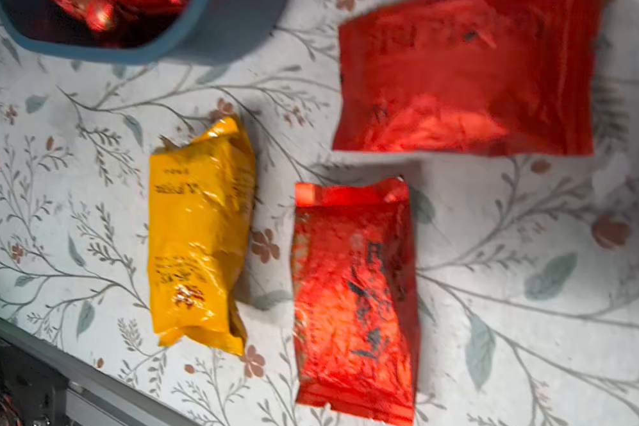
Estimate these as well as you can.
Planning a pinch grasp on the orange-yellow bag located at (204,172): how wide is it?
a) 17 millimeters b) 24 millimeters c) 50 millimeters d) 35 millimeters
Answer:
c)
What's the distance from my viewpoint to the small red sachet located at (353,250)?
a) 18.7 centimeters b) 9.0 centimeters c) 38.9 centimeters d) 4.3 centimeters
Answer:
a)
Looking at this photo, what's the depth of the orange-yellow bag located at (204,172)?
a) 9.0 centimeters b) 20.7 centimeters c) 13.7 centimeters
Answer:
b)
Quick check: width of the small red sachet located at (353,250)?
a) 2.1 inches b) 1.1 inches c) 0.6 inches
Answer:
a)
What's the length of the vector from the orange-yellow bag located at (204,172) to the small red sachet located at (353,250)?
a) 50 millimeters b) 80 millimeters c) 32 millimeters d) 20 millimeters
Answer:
b)
